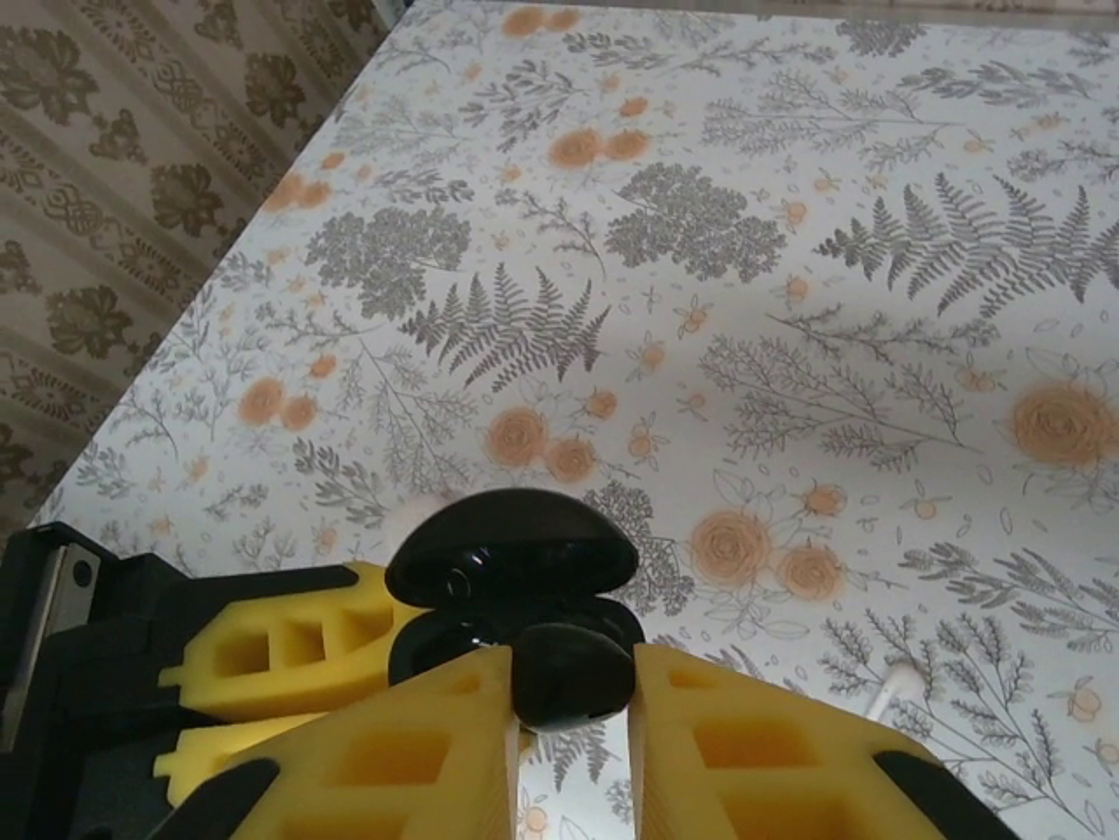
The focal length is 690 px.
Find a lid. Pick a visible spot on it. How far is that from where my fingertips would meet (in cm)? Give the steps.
Where the fingertips would meet: at (573, 679), depth ≈ 9.3 cm
Lid: at (499, 543), depth ≈ 12.1 cm
Ahead = object depth - fingertip depth = 12.1 - 9.3 = 2.8 cm
Right of the fingertips ≈ -1.3 cm
Down from the fingertips ≈ -1.4 cm
Straight-line distance = √(ahead² + right² + down²) = √(2.8² + (-1.3)² + (-1.4)²) = 3.4 cm
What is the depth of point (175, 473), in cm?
51.0
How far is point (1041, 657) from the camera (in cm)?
29.7
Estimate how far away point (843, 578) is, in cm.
33.6
